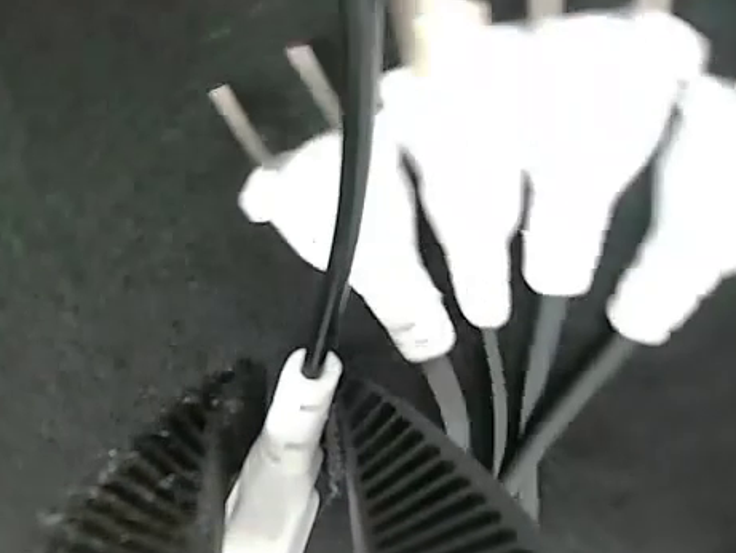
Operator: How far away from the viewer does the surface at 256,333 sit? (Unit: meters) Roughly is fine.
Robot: Roughly 0.13 meters from the viewpoint.
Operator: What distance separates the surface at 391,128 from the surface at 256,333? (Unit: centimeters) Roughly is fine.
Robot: Somewhere around 5 centimeters.
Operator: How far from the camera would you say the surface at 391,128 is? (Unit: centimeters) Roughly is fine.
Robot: Estimated at 10 centimeters.
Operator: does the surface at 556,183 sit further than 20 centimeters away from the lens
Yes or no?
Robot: No.
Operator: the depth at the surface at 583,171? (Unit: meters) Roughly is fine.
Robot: The surface at 583,171 sits about 0.10 meters away.
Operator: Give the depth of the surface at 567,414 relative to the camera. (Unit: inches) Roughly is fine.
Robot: It's about 5 inches away.
